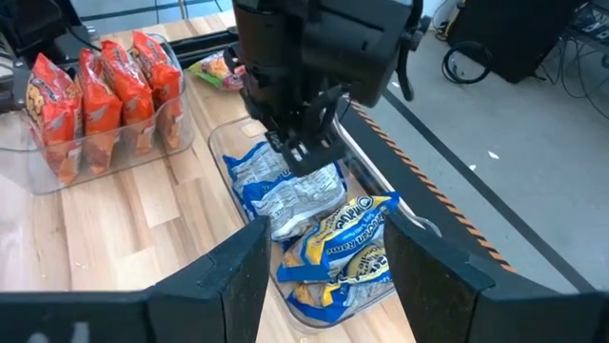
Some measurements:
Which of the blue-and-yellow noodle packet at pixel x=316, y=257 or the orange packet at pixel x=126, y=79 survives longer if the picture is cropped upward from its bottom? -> the orange packet
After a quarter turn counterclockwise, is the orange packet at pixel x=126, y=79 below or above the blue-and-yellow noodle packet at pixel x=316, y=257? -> below
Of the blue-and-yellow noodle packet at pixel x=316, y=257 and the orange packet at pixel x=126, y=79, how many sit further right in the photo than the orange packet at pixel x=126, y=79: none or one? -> one
